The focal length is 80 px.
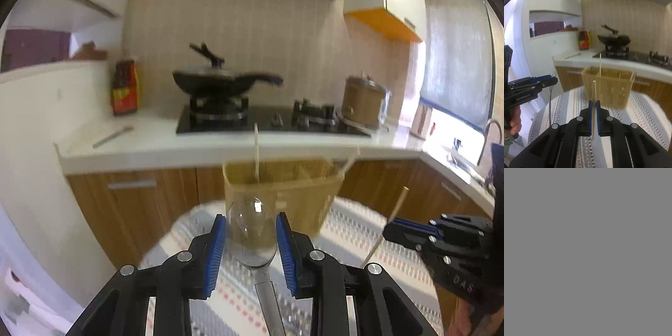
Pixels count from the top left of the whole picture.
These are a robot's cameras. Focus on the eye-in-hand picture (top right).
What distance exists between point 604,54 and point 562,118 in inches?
21.36

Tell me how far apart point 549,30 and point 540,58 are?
1073 millimetres

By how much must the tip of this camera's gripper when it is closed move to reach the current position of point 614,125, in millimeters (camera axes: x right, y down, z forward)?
(14, 4, -61)

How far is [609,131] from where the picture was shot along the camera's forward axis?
66 millimetres

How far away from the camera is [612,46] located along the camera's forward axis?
0.631m

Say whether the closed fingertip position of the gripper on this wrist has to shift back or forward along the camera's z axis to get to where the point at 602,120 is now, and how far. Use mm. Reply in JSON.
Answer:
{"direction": "back", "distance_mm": 51}

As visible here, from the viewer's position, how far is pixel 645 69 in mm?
347

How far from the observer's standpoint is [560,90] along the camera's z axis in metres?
0.817

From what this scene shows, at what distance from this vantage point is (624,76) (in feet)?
0.905

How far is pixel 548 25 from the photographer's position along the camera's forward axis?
1.077 metres

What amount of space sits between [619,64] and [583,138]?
41.1cm

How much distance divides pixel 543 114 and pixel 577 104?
178 millimetres

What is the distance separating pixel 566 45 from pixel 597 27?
47.5cm

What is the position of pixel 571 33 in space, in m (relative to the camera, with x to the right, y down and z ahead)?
(-0.197, -0.568, 0.752)

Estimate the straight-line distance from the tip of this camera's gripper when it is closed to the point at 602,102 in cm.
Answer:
20.3

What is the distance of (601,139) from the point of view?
21.5 cm

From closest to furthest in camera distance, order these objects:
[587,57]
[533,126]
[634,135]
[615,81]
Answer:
[634,135]
[615,81]
[533,126]
[587,57]

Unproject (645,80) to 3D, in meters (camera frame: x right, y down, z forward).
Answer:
(0.339, -0.022, 0.385)

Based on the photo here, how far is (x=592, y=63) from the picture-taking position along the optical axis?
1.601ft

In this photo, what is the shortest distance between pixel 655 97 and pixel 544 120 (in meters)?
0.680

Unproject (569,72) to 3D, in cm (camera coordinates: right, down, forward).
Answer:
(-15.1, -9.6, 63.9)

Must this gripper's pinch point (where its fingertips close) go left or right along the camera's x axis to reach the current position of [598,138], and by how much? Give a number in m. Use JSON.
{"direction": "right", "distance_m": 0.022}

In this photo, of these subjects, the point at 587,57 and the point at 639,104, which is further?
the point at 587,57

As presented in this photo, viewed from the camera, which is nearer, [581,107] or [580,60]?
[581,107]

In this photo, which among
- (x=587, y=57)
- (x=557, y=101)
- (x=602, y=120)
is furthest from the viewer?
(x=587, y=57)

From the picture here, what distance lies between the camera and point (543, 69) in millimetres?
577

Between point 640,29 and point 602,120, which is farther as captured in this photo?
point 640,29
